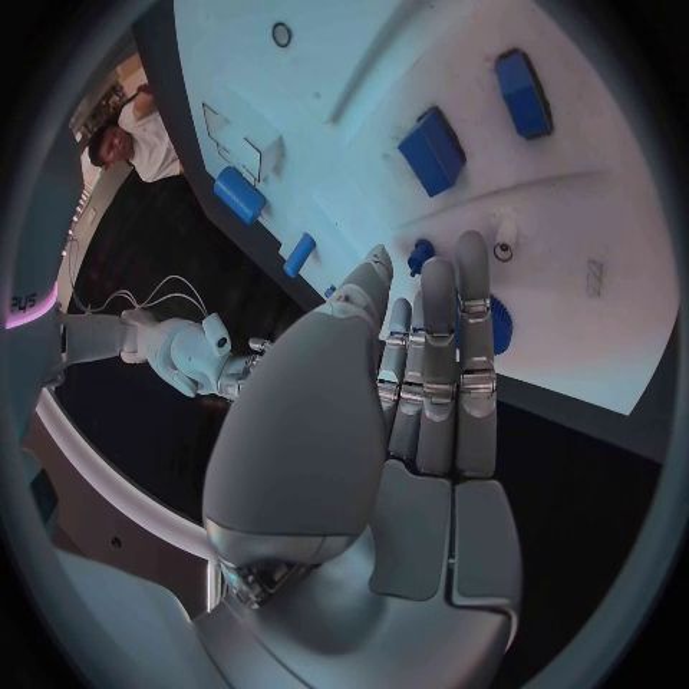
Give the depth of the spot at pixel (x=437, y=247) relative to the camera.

The spot at pixel (x=437, y=247) sits about 11.4 cm away.

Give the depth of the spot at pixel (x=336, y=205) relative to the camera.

The spot at pixel (x=336, y=205) sits about 14.4 cm away.

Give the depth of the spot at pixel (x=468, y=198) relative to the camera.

The spot at pixel (x=468, y=198) sits about 6.9 cm away.

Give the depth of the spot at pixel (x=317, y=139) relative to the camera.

The spot at pixel (x=317, y=139) sits about 9.9 cm away.

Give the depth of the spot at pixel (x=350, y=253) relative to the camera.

The spot at pixel (x=350, y=253) sits about 17.9 cm away.

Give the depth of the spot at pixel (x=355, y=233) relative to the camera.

The spot at pixel (x=355, y=233) sits about 15.8 cm away.

